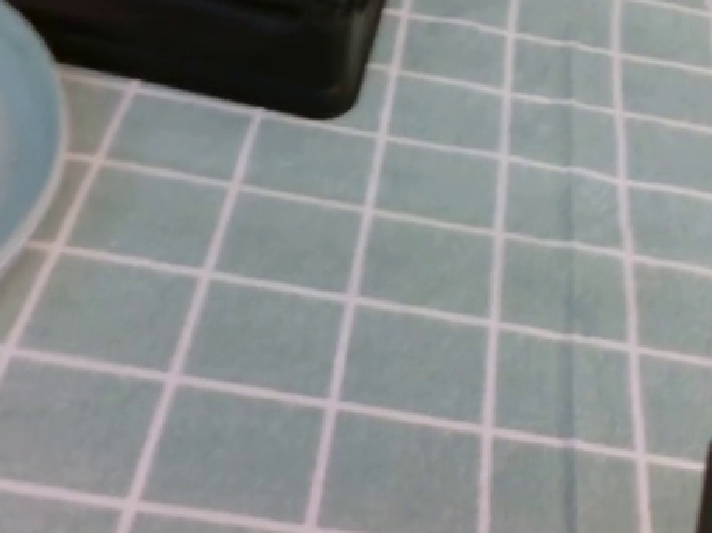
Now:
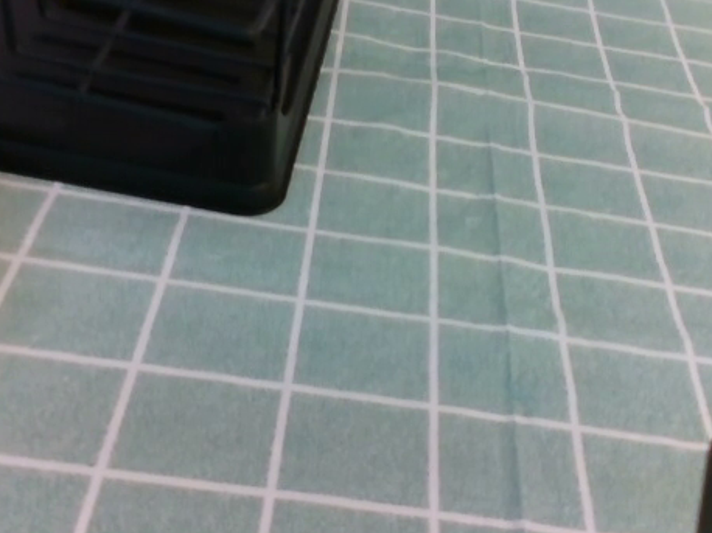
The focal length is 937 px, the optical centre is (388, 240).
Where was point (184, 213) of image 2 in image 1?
[257, 115]
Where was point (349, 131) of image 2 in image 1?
[425, 27]
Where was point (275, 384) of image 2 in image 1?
[340, 296]
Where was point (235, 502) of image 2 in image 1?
[299, 412]
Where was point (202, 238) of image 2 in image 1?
[274, 142]
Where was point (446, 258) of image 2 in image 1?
[516, 168]
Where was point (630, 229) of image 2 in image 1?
[709, 139]
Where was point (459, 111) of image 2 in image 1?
[540, 5]
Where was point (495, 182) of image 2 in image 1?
[572, 86]
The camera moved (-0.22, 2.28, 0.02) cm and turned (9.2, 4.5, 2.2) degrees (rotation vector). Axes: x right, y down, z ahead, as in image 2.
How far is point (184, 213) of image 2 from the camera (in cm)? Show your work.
In image 1: (257, 115)
Lens distortion: small
Corrected for the turn = (257, 115) rotated by (-9.2, -4.5, -2.2) degrees = (180, 272)
Shift in y = 272 - 213 = 59 px
Pixels from centre = 272 - 240 = 32 px
Depth = (focal length * move down - pixels from centre * move ahead) / shift = (937 * 2.28 - 32 * 0.02) / 59 = (2136.36 - 0.64) / 59 = 2135.72 / 59 = 36.2 cm
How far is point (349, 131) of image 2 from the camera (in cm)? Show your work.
In image 1: (425, 27)
Lens distortion: small
Corrected for the turn = (425, 27) rotated by (-9.2, -4.5, -2.2) degrees = (346, 181)
Shift in y = 181 - 131 = 50 px
Pixels from centre = 181 - 240 = -59 px
Depth = (focal length * move down - pixels from centre * move ahead) / shift = (937 * 2.28 - (-59) * 0.02) / 50 = (2136.36 - (-1.18)) / 50 = 2137.54 / 50 = 42.8 cm
